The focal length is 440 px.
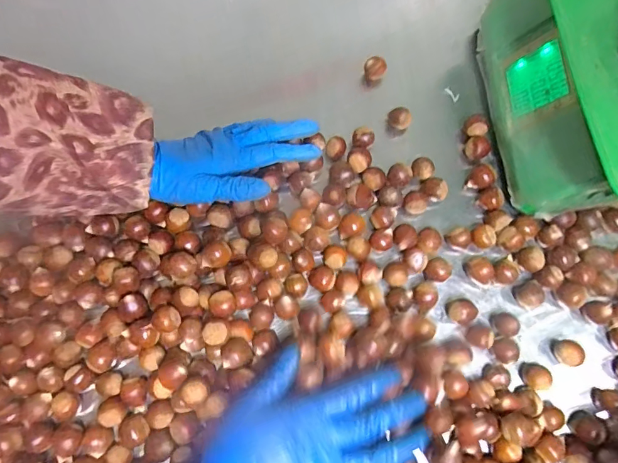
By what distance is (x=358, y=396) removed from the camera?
12.52 inches

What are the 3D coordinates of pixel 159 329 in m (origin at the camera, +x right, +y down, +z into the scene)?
(-0.116, 0.076, 0.341)

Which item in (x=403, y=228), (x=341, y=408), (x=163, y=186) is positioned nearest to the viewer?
(x=341, y=408)

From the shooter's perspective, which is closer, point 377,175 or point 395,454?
point 395,454

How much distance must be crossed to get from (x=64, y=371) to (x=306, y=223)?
0.231 metres

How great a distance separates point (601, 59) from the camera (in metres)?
0.338

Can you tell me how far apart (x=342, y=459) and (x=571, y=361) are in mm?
207

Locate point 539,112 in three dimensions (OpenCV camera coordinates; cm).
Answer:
(20.2, -10.4, 38.5)

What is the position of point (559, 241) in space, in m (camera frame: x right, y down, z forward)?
(0.221, 0.009, 0.388)

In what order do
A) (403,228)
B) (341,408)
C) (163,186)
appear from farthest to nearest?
1. (403,228)
2. (163,186)
3. (341,408)

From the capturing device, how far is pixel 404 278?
1.244 feet

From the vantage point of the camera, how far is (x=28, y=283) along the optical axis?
366mm

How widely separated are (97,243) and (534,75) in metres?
0.418

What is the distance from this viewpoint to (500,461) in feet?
1.116

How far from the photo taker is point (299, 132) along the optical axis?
0.400 m

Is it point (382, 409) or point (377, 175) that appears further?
point (377, 175)

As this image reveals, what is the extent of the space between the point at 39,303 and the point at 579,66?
471 mm

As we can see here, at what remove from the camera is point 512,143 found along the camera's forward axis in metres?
0.393

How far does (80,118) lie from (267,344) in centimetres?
22.3

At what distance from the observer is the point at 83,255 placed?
37.9 centimetres

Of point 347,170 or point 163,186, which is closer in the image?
point 163,186

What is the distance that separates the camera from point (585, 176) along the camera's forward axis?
341 mm

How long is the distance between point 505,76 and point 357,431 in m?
0.345
